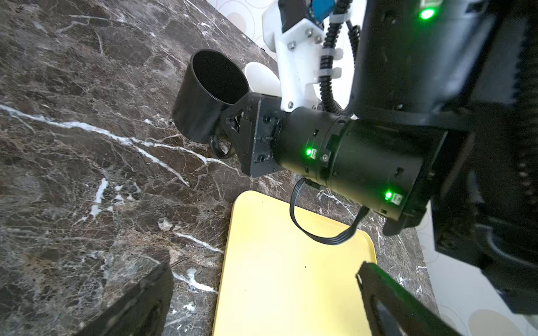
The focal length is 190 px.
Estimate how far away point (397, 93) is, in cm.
9.5
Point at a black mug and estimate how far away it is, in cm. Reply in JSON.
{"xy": [215, 68], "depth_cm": 27.0}
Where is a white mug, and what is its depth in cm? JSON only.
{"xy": [264, 83], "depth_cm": 33.6}
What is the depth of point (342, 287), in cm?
36.4
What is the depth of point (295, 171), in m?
0.166
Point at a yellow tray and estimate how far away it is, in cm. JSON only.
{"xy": [290, 291], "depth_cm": 29.5}
